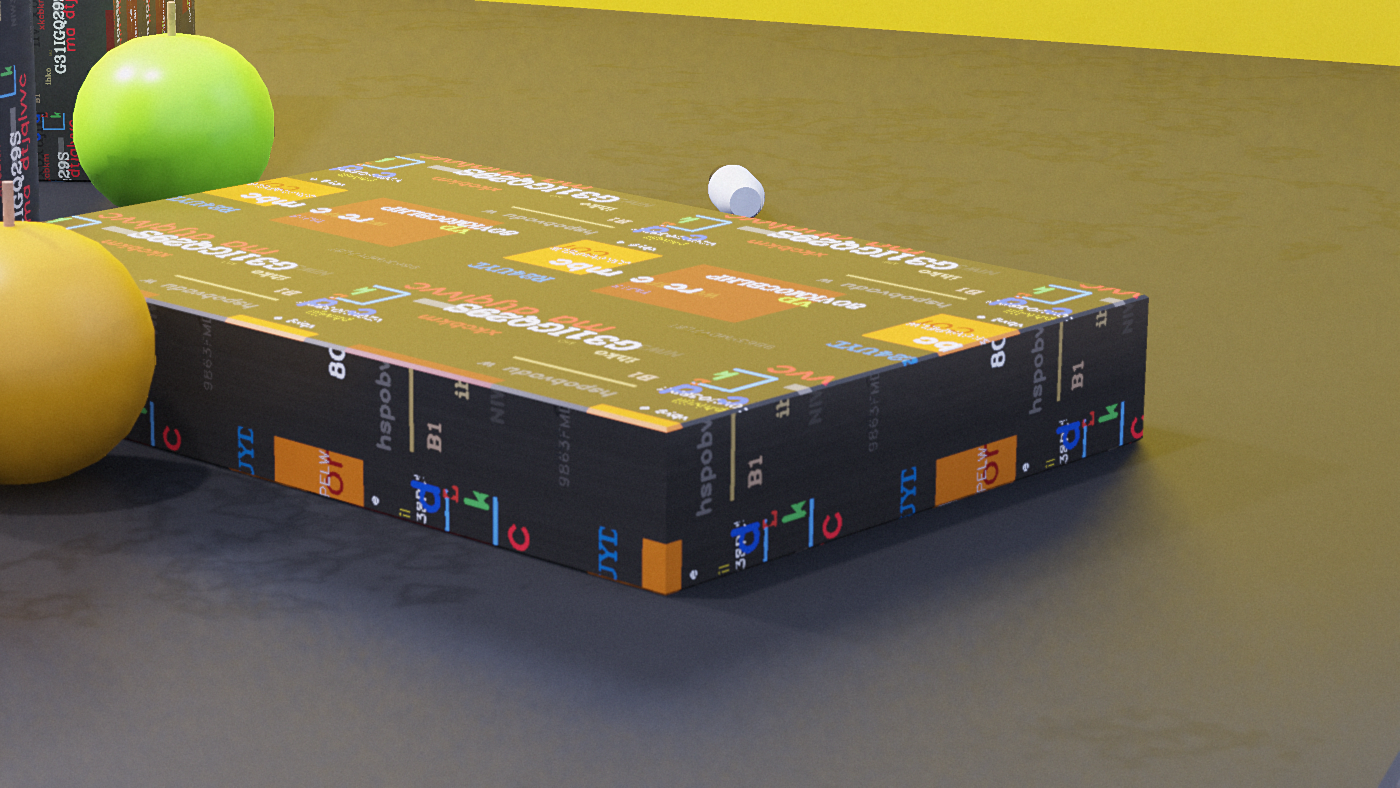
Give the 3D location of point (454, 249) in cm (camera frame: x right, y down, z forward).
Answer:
(-6.1, -3.6, 91.0)

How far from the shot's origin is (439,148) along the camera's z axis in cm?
123.2

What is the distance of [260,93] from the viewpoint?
1104 mm

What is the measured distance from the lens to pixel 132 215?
945 mm

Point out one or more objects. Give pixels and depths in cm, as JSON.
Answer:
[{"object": "box", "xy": [605, 364], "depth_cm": 79.9}]

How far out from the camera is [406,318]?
2.750 feet

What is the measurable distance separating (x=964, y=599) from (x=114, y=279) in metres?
0.209

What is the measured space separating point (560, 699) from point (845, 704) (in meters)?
0.054

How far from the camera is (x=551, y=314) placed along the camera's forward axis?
844 mm

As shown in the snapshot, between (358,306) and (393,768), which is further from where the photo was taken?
(358,306)

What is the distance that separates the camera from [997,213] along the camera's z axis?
3.734ft

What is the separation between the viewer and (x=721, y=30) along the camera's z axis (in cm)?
148.5

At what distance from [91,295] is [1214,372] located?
0.989ft

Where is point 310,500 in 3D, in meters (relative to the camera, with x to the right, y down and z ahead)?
(-0.088, 0.024, 0.823)

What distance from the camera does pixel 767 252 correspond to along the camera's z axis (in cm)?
91.1

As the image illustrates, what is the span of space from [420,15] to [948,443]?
2.410ft

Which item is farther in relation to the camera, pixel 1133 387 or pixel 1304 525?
pixel 1133 387

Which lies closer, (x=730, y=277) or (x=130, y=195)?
(x=730, y=277)
